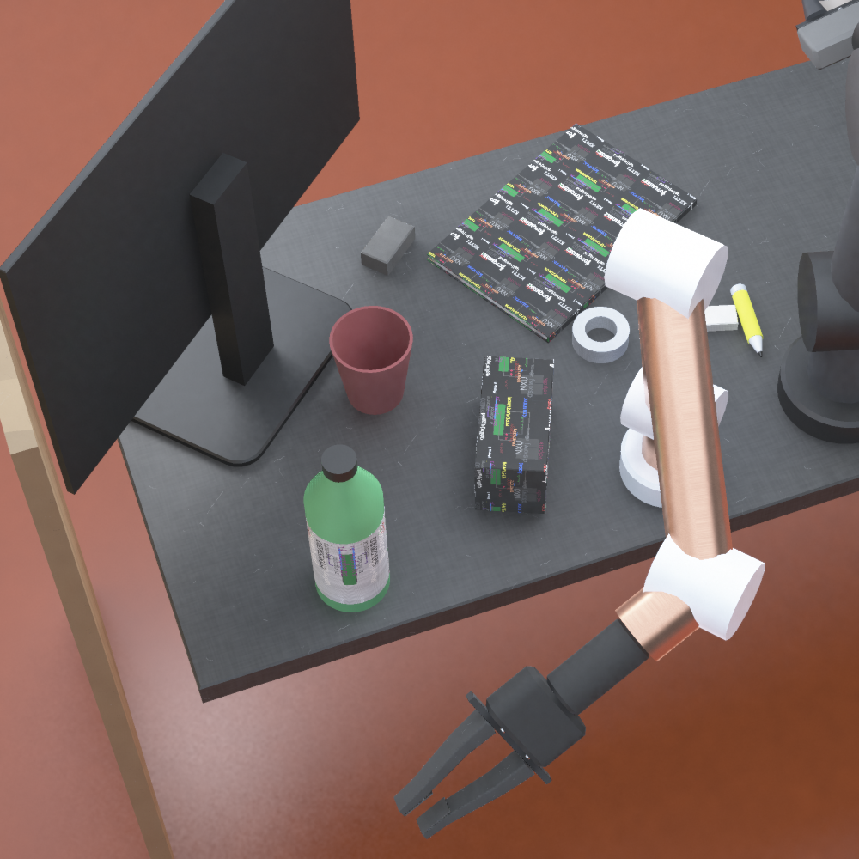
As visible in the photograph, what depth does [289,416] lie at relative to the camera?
201.7cm

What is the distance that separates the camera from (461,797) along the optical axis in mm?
1695

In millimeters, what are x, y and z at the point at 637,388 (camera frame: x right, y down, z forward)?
(187, -37, 1866)

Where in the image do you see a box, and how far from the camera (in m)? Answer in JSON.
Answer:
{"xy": [514, 435], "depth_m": 1.913}

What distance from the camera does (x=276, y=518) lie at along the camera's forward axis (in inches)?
76.96

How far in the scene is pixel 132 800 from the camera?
6.425 feet

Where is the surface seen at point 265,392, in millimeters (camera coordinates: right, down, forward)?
(-160, -36, 2025)

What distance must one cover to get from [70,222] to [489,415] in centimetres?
46.4

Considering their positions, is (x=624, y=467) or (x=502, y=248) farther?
(x=502, y=248)

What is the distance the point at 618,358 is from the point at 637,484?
0.167 meters

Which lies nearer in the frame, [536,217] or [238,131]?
[238,131]

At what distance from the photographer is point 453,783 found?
8.113ft

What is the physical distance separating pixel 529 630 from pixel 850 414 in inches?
28.81

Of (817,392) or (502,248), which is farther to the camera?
(502,248)

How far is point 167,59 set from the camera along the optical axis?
3.164 meters

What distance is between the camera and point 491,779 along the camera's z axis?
1694mm

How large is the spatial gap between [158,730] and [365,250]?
73.5cm

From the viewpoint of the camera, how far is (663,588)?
5.415ft
